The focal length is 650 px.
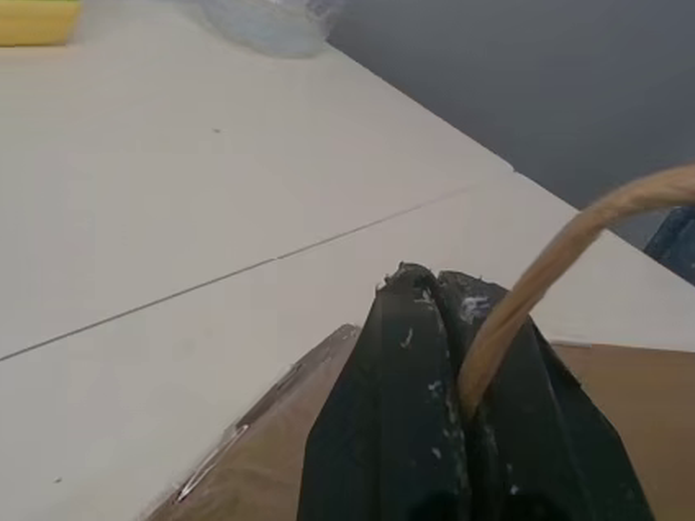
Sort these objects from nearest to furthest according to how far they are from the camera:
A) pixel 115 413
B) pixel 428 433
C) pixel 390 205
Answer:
1. pixel 428 433
2. pixel 115 413
3. pixel 390 205

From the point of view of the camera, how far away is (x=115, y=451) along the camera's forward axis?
0.26 m

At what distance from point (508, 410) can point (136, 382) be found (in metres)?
0.25

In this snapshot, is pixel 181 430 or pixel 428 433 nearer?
pixel 428 433

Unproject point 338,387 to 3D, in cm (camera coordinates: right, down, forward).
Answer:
(-0.1, 1.4, 7.2)

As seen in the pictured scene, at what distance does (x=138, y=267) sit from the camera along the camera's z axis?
34.4cm

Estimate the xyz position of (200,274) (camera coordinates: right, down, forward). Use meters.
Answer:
(-0.079, 0.008, 0.357)

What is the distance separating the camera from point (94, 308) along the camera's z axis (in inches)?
12.26

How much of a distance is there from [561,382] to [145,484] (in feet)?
0.72

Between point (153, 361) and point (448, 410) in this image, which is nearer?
point (448, 410)

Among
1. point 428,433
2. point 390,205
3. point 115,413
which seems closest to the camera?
point 428,433

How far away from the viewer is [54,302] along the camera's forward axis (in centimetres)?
30.6

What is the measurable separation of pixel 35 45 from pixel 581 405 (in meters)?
0.54

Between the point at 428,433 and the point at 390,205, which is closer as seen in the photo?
the point at 428,433

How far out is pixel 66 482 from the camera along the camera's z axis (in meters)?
0.24

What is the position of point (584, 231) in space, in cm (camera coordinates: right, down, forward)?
(2.4, -0.3, 6.6)

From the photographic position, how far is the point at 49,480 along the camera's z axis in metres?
0.24

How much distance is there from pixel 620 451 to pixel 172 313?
287 millimetres

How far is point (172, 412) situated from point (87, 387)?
0.118 feet

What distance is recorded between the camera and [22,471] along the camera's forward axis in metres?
0.24

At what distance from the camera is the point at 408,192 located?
531 mm

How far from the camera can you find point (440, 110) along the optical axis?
0.83m

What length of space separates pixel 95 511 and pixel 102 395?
0.172 ft
